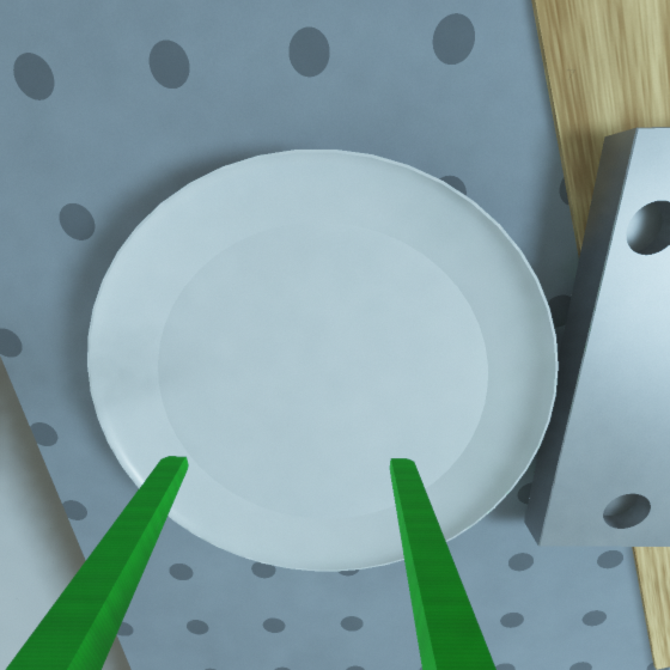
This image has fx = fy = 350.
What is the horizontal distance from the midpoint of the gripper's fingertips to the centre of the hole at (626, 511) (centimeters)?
about 18.4cm
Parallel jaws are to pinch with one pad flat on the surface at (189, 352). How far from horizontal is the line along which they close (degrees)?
about 90 degrees
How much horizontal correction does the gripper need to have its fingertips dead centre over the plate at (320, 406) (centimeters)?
about 1.8cm
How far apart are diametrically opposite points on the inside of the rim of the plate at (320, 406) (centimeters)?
about 22.1cm
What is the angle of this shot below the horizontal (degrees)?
about 71 degrees
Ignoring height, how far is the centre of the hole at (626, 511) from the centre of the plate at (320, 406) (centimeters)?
about 17.2cm
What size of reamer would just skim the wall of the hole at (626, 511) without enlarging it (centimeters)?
about 2.4cm
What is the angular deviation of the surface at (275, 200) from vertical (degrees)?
about 70 degrees
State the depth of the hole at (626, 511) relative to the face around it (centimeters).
about 0.8cm
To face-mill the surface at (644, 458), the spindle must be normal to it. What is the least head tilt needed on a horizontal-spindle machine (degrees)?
about 90 degrees
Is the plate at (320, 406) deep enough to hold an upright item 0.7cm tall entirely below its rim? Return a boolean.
true
